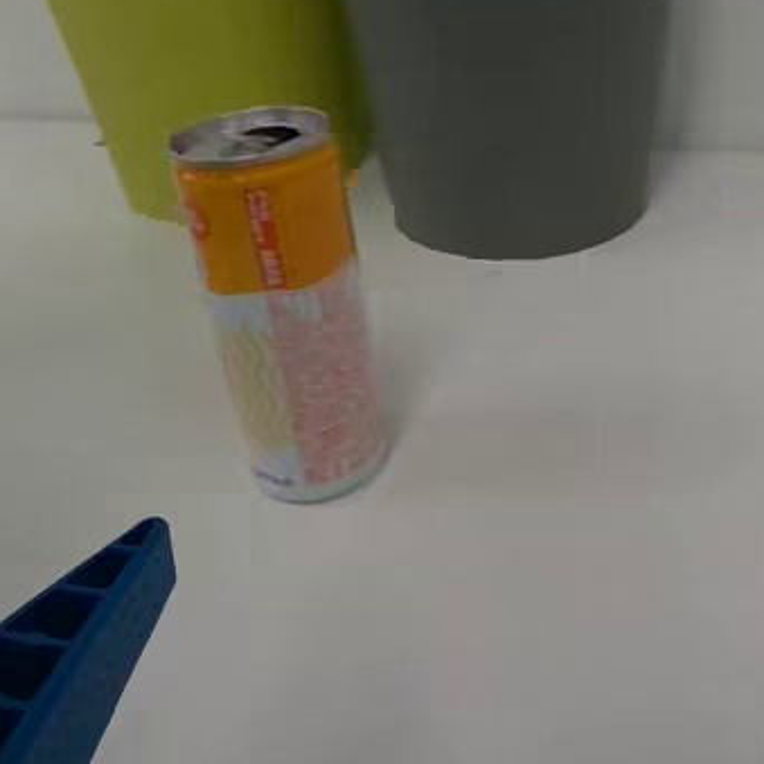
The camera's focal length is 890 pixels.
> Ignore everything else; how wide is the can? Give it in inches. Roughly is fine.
~2 inches
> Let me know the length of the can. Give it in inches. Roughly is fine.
~5 inches
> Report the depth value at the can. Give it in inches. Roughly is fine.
~11 inches
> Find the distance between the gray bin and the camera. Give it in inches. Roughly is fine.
~16 inches
